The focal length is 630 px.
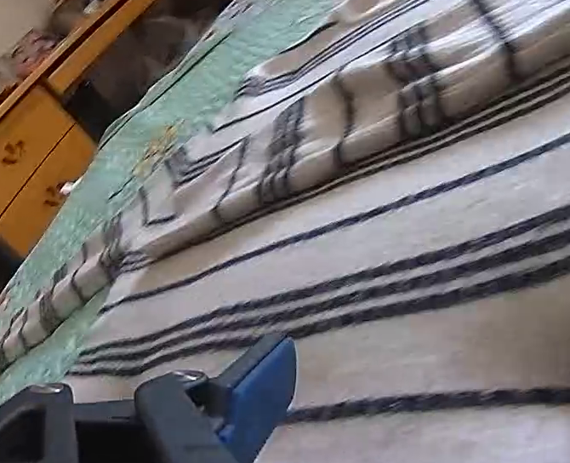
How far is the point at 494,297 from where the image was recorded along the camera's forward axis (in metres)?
0.18

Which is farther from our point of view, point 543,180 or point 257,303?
point 257,303

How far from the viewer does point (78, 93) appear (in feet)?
6.14

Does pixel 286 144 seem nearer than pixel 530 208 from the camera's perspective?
No

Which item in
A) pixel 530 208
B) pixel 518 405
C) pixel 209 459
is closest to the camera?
pixel 209 459

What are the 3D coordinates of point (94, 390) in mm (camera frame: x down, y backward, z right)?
(90, -348, -113)

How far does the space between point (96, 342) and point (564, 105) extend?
0.31 metres

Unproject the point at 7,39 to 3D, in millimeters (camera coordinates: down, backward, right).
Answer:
(-690, -2188, -1096)

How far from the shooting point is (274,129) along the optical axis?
0.40 m

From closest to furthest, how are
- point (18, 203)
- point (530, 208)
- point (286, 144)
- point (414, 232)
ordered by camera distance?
1. point (530, 208)
2. point (414, 232)
3. point (286, 144)
4. point (18, 203)

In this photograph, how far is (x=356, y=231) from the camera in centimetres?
26.1

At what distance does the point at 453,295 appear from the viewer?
0.629ft

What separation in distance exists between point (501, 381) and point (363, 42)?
0.34 m

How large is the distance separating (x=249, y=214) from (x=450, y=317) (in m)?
0.19

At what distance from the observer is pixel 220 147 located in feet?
1.64

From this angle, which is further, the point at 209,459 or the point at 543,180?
the point at 543,180

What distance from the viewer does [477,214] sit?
8.26 inches

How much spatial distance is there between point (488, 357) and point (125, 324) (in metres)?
0.27

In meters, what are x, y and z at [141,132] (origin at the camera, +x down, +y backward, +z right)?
(-0.139, -0.902, -0.212)

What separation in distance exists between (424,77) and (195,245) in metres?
0.18

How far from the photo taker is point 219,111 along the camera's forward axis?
64.1cm

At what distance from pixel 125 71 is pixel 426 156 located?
213.7 cm

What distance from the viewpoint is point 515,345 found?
0.522 ft
